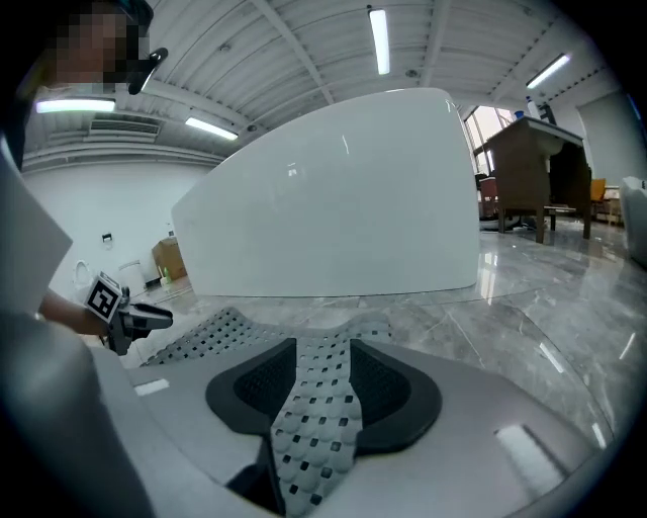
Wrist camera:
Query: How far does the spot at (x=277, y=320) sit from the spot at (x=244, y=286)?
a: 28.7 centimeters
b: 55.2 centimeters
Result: a
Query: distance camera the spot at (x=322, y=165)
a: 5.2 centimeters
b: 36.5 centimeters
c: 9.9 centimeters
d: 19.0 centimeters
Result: b
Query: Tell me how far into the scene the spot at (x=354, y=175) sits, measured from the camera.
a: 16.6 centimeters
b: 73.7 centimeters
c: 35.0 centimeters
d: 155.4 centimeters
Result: c
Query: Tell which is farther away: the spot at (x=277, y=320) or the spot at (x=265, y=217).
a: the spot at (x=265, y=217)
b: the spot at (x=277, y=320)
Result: a
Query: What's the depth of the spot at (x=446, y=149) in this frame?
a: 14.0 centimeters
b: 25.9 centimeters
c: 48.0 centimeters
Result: b
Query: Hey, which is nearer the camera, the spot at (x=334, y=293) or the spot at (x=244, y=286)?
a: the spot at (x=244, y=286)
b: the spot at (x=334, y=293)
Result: b
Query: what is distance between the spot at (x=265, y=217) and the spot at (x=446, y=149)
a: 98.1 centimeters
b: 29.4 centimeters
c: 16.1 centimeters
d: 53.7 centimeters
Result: d
